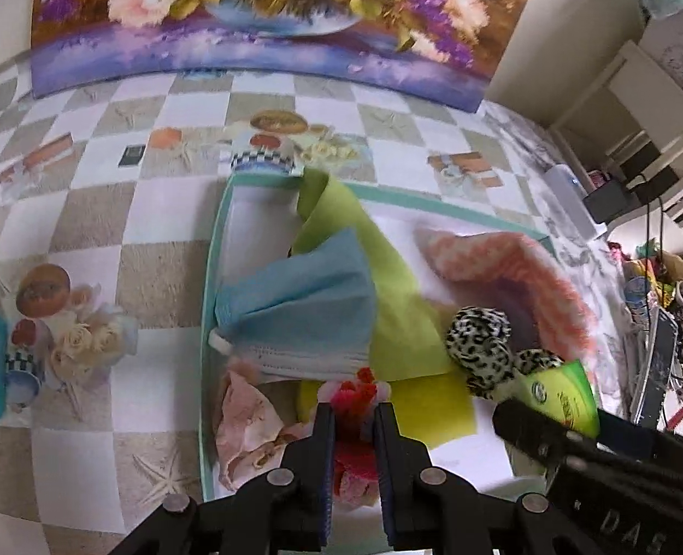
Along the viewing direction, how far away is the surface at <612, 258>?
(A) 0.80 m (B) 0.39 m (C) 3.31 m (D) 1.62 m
B

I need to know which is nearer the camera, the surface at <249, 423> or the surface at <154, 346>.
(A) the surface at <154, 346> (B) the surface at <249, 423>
B

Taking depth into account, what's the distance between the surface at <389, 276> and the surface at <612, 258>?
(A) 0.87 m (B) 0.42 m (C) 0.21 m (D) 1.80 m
B

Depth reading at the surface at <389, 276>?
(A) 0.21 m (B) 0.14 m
A

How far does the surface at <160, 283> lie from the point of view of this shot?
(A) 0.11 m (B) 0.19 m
B

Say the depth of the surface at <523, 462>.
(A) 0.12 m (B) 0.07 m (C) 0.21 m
A

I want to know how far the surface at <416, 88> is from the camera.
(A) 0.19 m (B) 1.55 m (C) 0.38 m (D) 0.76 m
C

